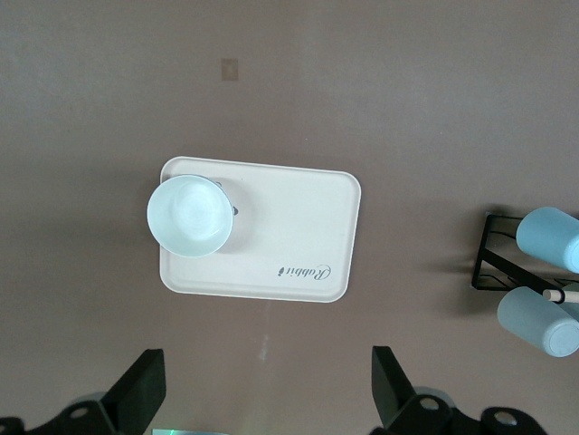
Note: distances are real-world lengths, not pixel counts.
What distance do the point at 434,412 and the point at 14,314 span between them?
0.698m

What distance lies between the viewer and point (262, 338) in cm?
61.1

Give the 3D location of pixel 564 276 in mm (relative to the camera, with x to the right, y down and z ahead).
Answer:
(478, 97, 610)

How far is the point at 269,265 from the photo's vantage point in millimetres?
576

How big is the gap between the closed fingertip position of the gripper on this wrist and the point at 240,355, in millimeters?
491

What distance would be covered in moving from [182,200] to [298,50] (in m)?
0.276

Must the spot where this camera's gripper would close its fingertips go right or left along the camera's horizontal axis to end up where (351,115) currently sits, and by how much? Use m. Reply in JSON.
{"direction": "right", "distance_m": 0.099}

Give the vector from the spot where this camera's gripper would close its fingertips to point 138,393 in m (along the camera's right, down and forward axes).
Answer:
(-0.045, -0.001, -0.040)

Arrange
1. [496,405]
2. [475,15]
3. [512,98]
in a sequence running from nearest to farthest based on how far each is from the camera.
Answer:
1. [475,15]
2. [512,98]
3. [496,405]

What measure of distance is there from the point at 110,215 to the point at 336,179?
1.171ft

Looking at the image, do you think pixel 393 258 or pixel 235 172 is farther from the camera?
pixel 393 258

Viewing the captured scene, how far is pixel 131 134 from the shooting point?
51.6 cm

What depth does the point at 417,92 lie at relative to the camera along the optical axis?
0.524 metres

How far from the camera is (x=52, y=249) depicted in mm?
552

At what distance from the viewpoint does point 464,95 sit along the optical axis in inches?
20.82

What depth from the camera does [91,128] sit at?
511 mm

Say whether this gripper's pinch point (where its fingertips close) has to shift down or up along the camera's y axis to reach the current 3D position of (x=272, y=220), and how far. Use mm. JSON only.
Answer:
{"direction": "up", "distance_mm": 63}

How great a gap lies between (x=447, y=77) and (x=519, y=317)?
1.194 ft

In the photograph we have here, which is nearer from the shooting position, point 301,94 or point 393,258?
point 301,94

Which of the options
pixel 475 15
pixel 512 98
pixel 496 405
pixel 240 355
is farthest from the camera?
pixel 496 405

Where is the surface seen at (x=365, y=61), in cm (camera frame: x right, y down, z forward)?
(10.6, -23.3, 50.9)

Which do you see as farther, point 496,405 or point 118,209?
point 496,405

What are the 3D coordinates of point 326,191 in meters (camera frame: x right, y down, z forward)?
(0.053, -0.046, 0.551)

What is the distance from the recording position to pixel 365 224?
571 mm

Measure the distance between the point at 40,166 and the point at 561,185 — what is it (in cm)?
82.3

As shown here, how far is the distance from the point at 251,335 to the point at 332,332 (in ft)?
0.462

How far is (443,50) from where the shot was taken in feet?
1.677
